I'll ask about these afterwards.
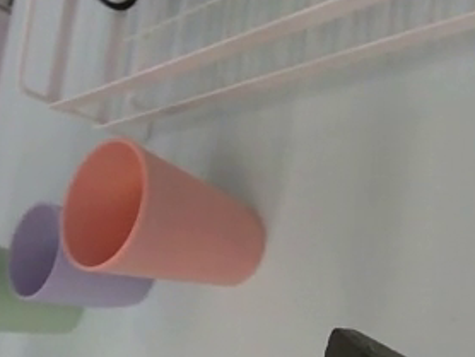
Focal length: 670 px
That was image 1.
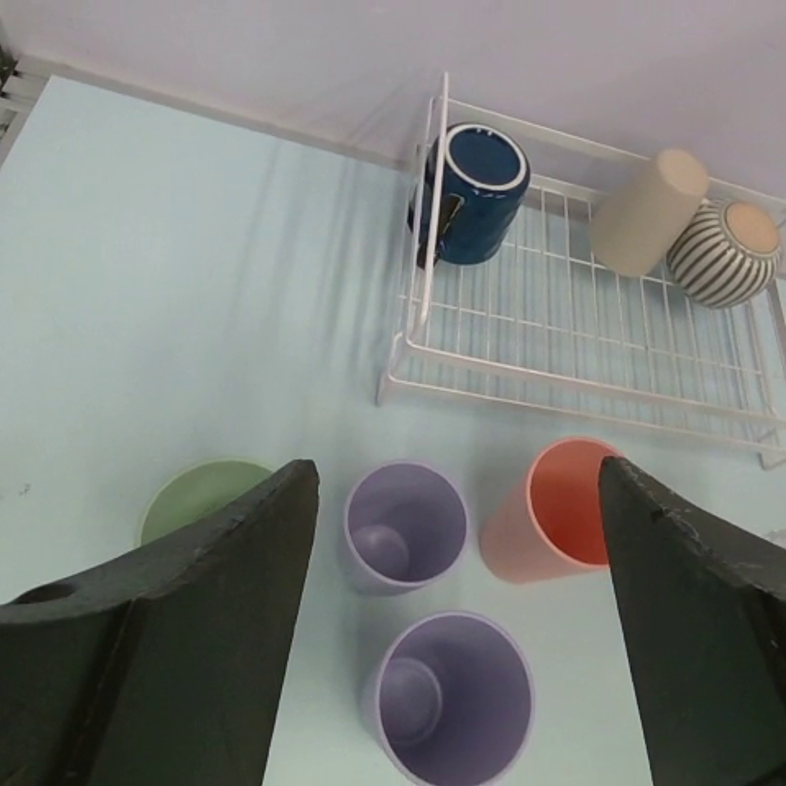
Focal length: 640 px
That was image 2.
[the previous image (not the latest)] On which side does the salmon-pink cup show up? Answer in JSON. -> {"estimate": "left"}
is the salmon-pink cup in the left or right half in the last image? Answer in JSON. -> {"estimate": "right"}
